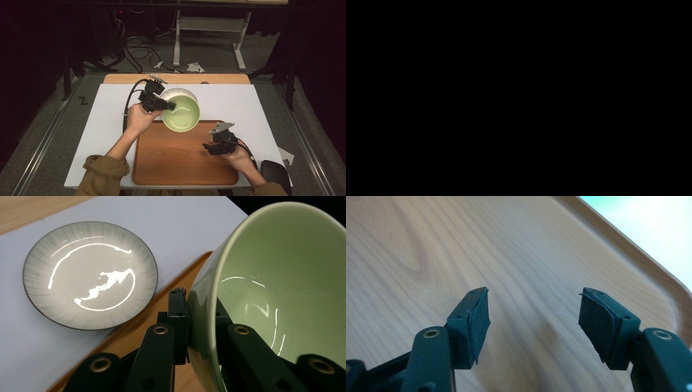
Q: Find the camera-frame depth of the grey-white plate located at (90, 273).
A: Approximately 0.277 meters.
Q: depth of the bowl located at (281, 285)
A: 0.168 meters or so.
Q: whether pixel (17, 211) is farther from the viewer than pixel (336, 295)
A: yes
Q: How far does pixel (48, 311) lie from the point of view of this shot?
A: Maybe 0.225 meters.
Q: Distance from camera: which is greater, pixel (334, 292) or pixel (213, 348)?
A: Pixel (334, 292) sits farther back.
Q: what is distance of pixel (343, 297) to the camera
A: 0.138 meters from the camera.
